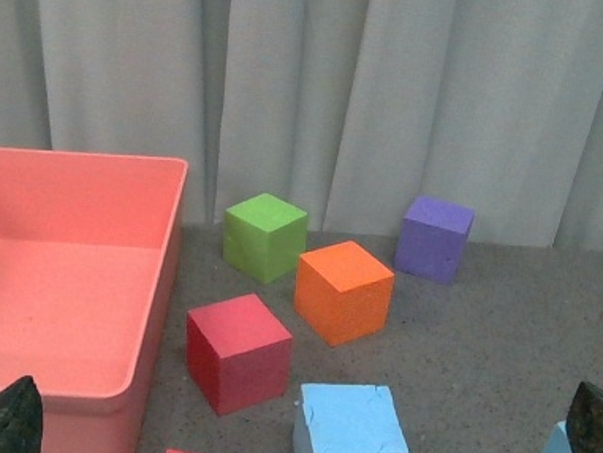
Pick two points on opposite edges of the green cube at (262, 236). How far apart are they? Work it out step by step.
True size ≈ 8.2 cm
Endpoints: (245, 271), (281, 200)
Size in the image = √((281 − 245)² + (271 − 200)²) = 80 px
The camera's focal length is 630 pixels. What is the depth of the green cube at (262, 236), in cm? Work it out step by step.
Distance = focal length × true size / size in the image = 630 × 8.2 / 80 = 64.6 cm
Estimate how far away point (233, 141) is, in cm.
67.0
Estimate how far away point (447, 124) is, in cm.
66.4
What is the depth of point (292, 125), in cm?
66.8
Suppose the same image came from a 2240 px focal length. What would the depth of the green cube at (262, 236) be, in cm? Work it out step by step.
Distance = focal length × true size / size in the image = 2240 × 8.2 / 80 = 229.6 cm
